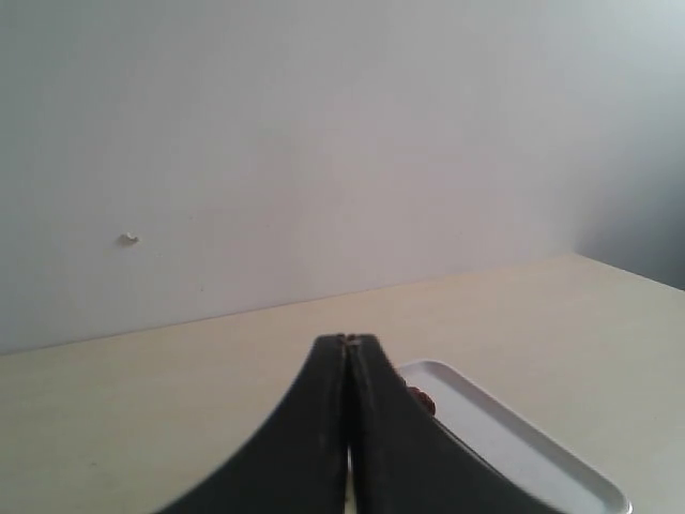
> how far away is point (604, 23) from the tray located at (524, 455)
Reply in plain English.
Best guess: 0.713 m.
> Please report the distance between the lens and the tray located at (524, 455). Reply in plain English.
It's 0.472 m away.
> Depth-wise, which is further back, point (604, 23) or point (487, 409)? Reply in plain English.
I think point (604, 23).
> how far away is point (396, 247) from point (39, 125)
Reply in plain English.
The distance is about 0.503 m.
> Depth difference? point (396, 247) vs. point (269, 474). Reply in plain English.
Close to 0.759 m.
